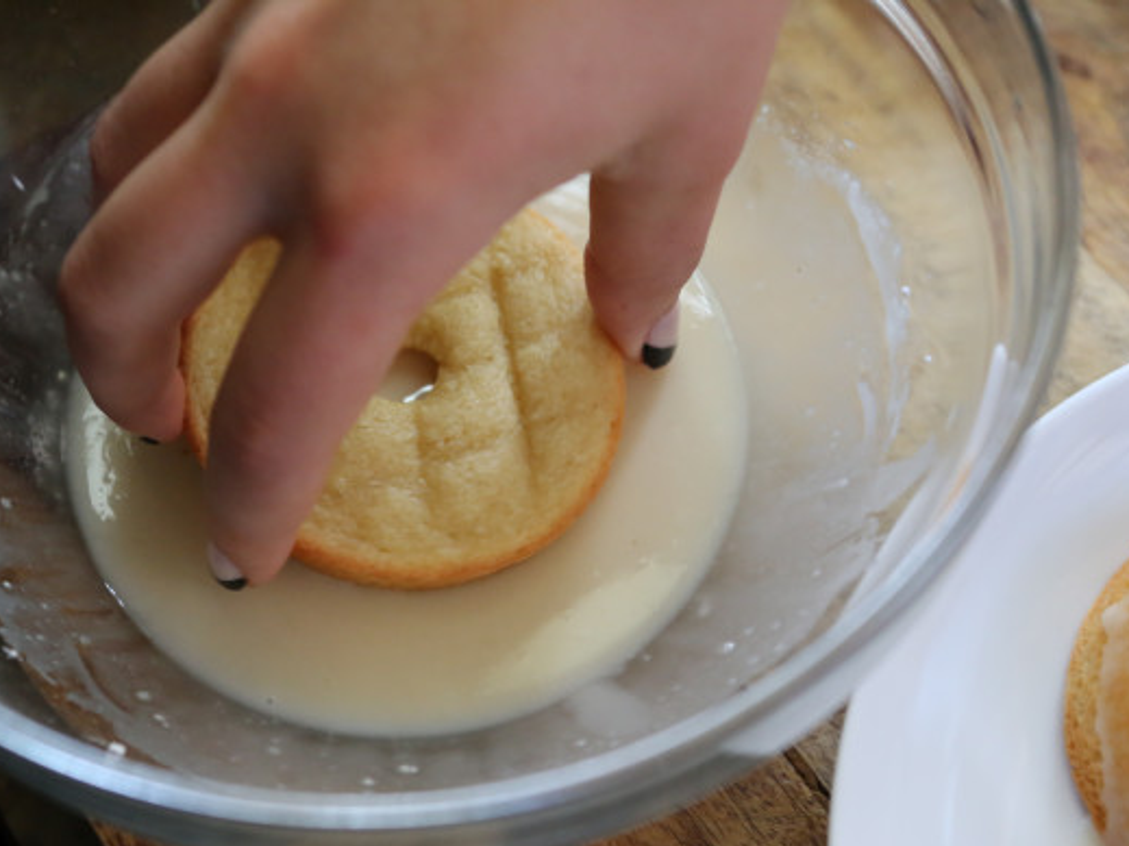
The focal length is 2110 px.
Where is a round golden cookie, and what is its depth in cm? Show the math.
Location: (460, 429)
Opposite edges: (203, 459), (621, 368)
Size in pixels = sqrt((621 - 203)^2 + (459 - 368)^2) = 428 px
Physical size ≈ 7.6 cm
Depth = focal length * physical size / size in pixels = 2110 * 7.6 / 428 = 37.5 cm
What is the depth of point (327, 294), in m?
0.285
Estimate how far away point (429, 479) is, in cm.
37.3
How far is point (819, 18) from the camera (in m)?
0.397
